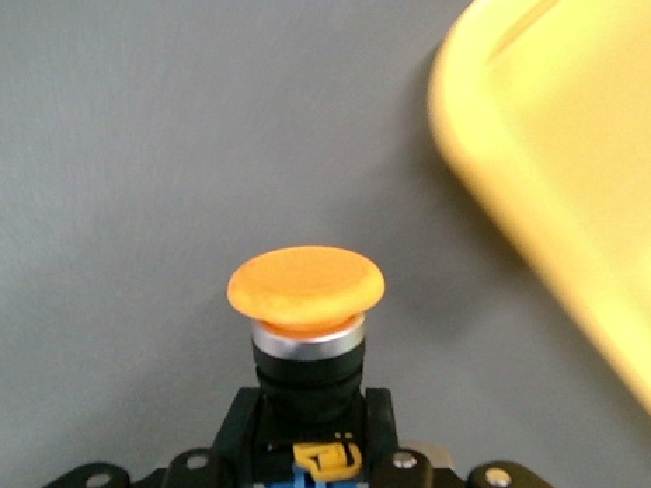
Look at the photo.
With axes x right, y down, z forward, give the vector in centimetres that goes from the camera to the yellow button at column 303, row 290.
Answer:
[-0.8, 1.3, 13.0]
